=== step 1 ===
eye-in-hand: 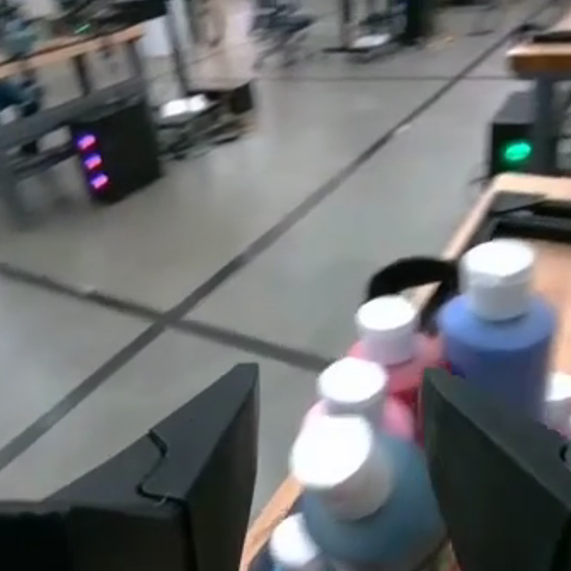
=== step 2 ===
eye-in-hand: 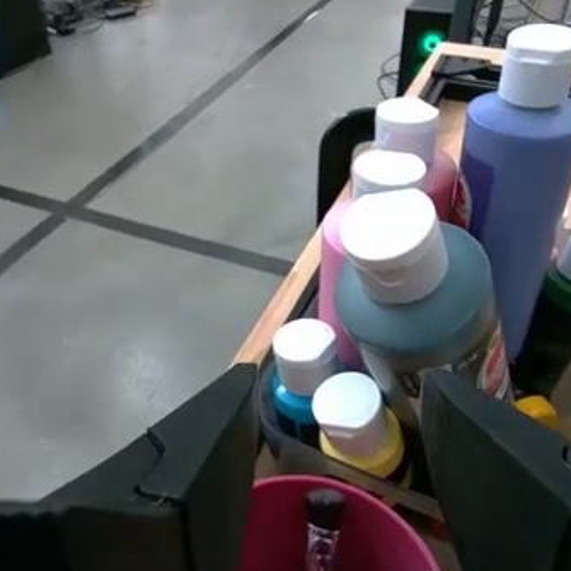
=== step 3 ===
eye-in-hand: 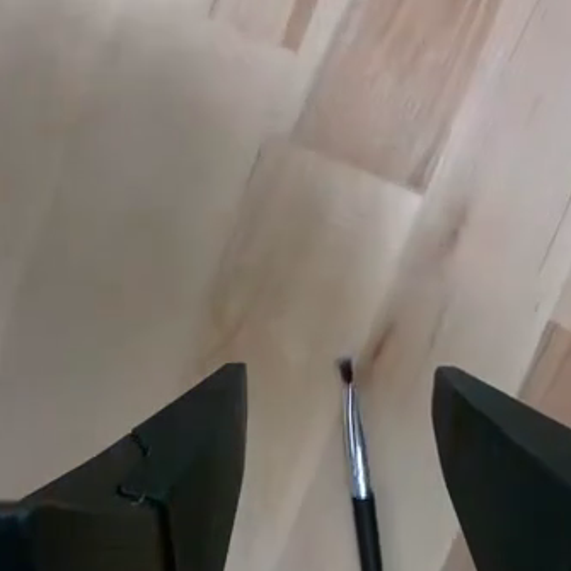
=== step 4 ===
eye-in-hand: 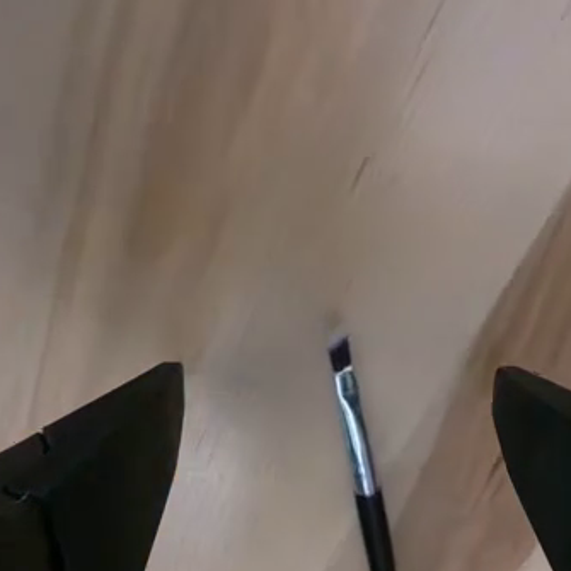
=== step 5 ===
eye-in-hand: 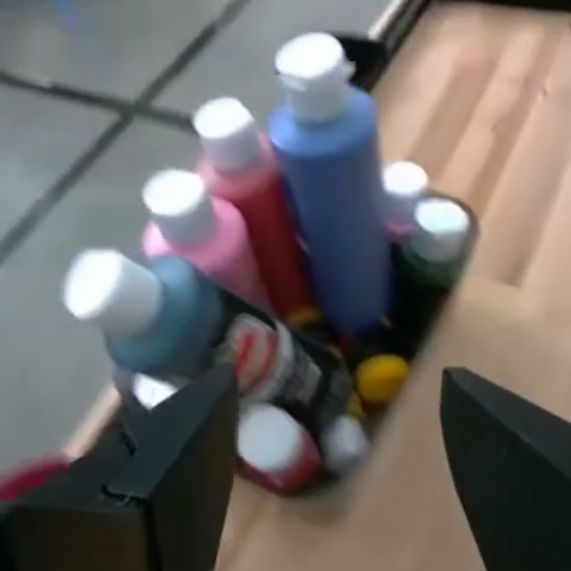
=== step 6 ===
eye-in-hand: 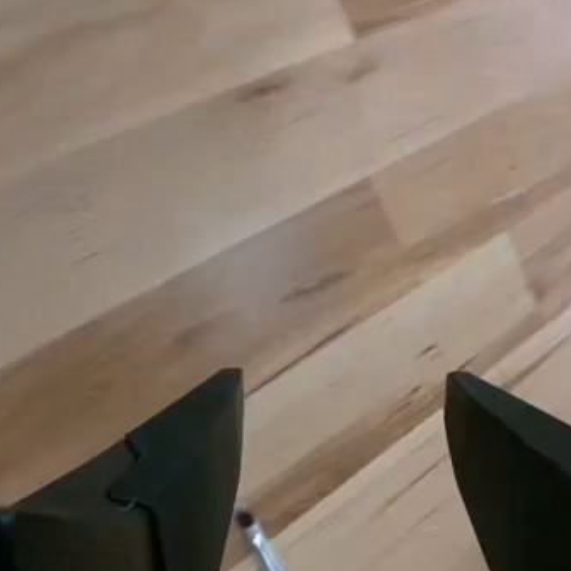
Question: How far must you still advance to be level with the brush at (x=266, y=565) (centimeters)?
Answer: around 4.2 centimetres

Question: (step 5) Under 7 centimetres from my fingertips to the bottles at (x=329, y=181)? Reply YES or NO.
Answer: NO

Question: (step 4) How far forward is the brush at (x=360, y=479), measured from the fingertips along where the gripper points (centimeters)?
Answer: around 0.5 centimetres

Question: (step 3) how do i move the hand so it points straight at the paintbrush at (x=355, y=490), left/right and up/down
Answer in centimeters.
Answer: 0.7 centimetres to the right / 4.3 centimetres down

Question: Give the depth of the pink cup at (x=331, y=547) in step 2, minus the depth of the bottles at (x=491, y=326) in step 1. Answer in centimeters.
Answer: -7.0 centimetres

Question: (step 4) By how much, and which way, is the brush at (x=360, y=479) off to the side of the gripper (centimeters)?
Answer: 0.5 centimetres to the right

